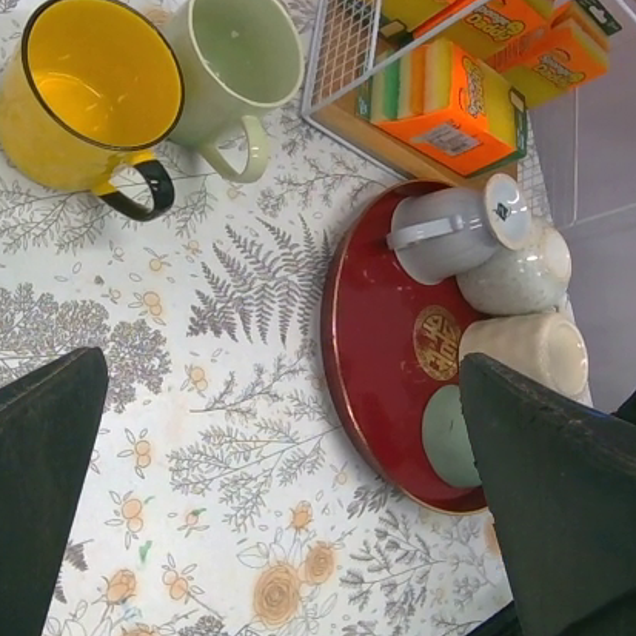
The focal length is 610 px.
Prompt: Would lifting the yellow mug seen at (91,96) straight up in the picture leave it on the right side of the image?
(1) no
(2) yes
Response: (1) no

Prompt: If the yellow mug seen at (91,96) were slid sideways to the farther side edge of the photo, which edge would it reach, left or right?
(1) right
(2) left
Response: (1) right

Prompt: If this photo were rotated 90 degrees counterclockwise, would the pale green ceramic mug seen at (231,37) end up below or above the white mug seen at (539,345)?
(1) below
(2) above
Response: (1) below

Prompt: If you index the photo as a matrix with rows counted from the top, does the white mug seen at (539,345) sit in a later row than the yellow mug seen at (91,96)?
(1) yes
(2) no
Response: (1) yes

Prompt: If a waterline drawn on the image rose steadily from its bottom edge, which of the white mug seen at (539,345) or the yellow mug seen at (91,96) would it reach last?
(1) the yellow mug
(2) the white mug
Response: (1) the yellow mug

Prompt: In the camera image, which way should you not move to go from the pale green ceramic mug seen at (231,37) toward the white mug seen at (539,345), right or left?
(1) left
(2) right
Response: (1) left

